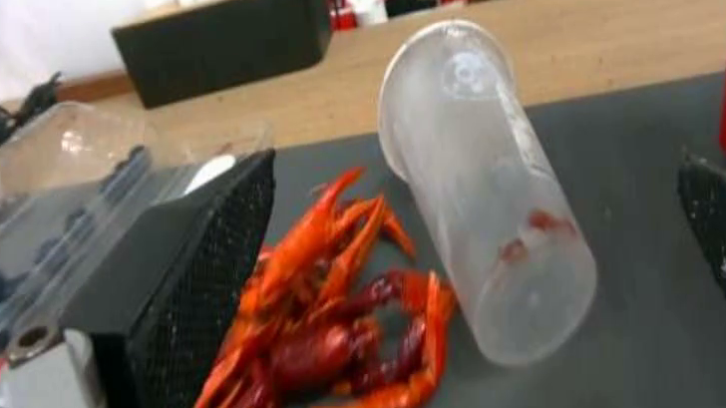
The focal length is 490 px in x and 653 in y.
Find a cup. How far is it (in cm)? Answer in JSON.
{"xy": [456, 134], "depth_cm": 24.3}
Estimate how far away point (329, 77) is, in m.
0.52
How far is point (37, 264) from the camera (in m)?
0.35
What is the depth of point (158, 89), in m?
0.57
